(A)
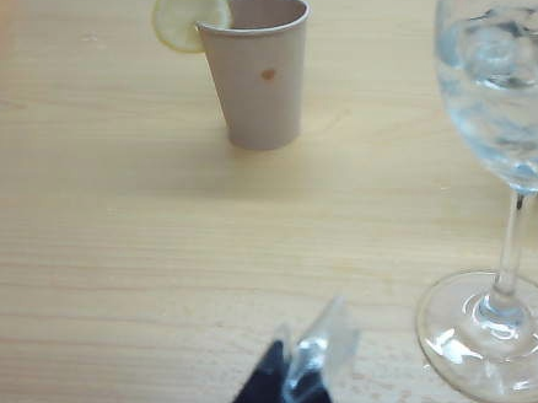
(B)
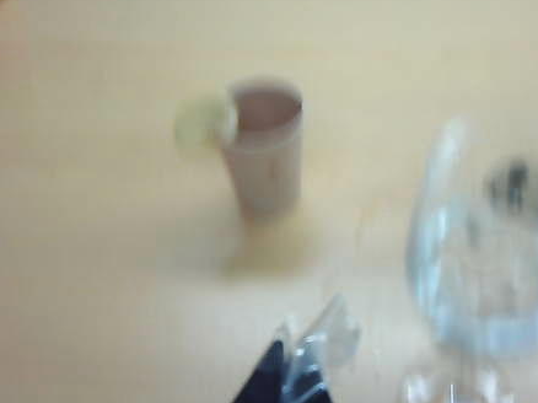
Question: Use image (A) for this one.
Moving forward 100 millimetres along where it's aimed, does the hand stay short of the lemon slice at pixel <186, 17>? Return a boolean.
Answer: true

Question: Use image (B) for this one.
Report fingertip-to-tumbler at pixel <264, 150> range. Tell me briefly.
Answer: Close to 318 millimetres.

